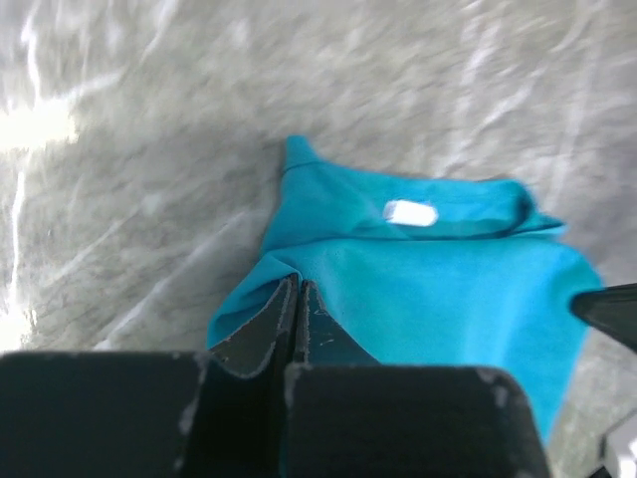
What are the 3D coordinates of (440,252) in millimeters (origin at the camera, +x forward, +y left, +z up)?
(203, -64, -6)

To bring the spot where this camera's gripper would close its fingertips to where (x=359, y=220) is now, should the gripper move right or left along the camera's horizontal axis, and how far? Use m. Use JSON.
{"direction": "right", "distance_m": 0.026}

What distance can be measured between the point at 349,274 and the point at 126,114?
11.2 cm

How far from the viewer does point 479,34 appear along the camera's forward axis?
21.1cm

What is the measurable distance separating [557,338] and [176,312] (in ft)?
0.736

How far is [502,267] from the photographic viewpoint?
0.721 feet

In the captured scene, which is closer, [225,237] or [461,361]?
[225,237]

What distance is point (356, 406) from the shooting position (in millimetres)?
31

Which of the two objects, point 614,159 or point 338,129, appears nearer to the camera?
point 338,129

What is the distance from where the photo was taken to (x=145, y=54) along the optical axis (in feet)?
0.459

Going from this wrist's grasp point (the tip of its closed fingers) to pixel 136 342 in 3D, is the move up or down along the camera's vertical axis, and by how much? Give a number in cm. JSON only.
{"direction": "down", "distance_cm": 2.3}

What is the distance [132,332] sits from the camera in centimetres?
15.5

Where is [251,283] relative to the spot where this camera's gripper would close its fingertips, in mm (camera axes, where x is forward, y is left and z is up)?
(10, 21, 1)

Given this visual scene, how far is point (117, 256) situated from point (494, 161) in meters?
0.210

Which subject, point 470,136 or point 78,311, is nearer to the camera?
point 78,311

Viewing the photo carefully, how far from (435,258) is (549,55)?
0.515ft

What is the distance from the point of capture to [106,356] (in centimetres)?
3.4

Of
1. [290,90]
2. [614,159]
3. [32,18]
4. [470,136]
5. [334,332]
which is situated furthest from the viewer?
[614,159]

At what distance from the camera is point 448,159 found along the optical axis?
0.713ft

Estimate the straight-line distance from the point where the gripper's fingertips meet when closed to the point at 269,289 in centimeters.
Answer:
1.8

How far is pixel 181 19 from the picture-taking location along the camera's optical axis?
0.143 m

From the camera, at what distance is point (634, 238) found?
0.335 m

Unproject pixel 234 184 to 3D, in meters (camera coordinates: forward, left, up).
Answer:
(0.163, 0.035, 0.024)

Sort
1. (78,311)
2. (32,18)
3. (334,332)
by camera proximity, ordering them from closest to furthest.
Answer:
(334,332)
(32,18)
(78,311)

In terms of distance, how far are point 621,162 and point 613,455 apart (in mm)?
275

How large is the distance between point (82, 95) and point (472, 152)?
0.194m

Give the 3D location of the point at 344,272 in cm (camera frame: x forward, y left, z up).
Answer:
(18.0, -1.3, -1.4)
